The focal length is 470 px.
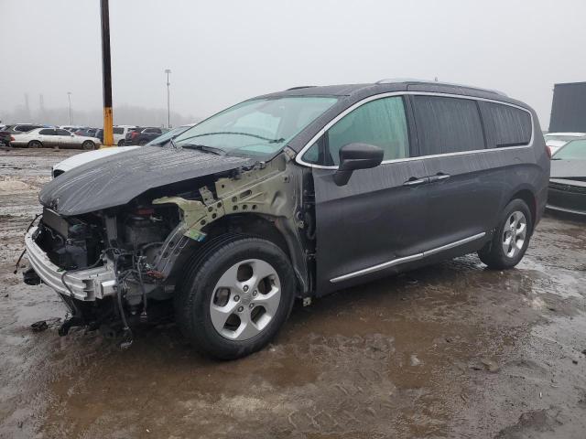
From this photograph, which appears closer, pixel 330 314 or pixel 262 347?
pixel 262 347

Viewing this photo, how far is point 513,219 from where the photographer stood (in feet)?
16.0

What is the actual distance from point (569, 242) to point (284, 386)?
5453mm

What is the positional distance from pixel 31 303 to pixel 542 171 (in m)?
5.06

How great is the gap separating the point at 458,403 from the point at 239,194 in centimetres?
172

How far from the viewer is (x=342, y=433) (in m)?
2.33

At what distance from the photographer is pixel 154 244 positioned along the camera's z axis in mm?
2748

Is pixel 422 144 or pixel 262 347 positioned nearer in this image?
pixel 262 347

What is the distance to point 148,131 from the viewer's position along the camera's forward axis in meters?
28.7

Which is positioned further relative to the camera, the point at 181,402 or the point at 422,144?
the point at 422,144

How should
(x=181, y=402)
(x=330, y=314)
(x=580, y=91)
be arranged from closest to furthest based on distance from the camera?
(x=181, y=402), (x=330, y=314), (x=580, y=91)

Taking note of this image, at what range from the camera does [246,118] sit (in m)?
3.92

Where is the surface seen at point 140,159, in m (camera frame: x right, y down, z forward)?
(-1.07, -0.42, 3.31)

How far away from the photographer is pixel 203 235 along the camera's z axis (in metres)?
2.72

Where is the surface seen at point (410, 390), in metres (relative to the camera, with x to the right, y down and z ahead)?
(0.68, 0.99, 2.71)

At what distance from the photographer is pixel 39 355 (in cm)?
299

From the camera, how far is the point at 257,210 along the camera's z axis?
2936mm

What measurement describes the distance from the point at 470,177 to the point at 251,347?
8.12 feet

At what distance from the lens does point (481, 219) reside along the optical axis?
173 inches

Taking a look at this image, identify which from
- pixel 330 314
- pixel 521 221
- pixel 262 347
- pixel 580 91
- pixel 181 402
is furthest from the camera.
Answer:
pixel 580 91

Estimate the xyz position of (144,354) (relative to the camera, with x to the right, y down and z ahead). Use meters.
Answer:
(-0.96, 0.87, 3.03)

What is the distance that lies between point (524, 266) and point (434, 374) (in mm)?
2967

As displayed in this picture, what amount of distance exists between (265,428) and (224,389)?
41 cm
